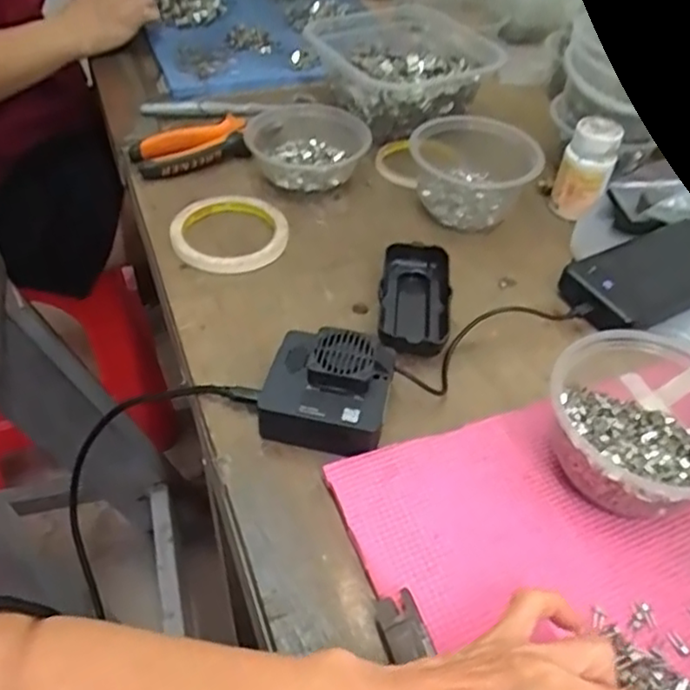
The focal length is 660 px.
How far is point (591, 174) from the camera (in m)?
0.574
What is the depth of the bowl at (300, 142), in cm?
63.5
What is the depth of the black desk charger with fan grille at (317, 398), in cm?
42.9
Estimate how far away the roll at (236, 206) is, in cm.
56.5
